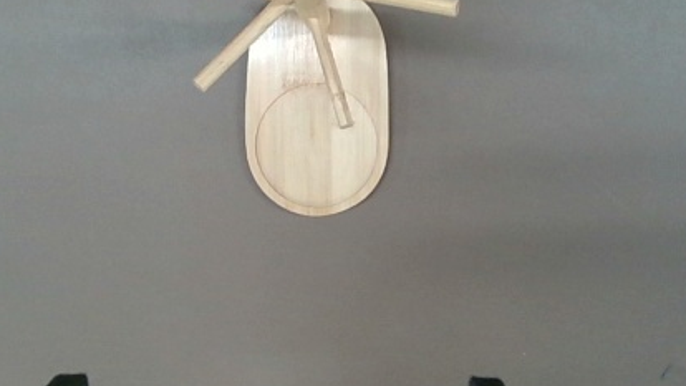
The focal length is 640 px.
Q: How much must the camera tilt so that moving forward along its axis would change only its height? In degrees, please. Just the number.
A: 10
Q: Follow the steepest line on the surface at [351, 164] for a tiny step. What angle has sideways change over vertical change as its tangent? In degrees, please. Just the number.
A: 90
